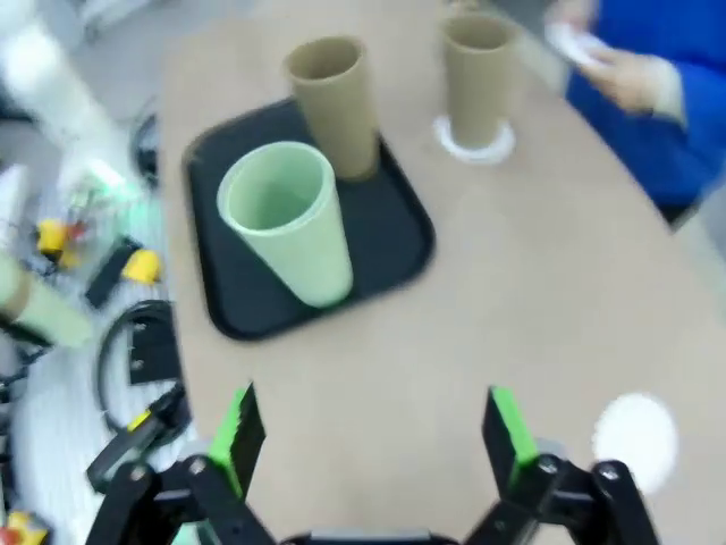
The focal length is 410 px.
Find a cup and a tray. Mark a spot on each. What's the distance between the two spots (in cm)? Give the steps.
Cup: at (321, 82), depth ≈ 34.5 cm
Tray: at (389, 227), depth ≈ 45.3 cm
Gap in the image plane ≈ 13.8 cm
Depth gap = 45.3 - 34.5 = 10.8 cm
Straight-line distance = sqrt(gap in the image plane^2 + depth gap^2) = sqrt(13.8^2 + 10.8^2) = 17.5 cm
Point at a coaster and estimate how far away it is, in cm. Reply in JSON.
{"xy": [500, 148], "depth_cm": 48.8}
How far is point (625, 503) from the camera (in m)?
0.072
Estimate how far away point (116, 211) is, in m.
0.728
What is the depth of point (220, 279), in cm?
45.5
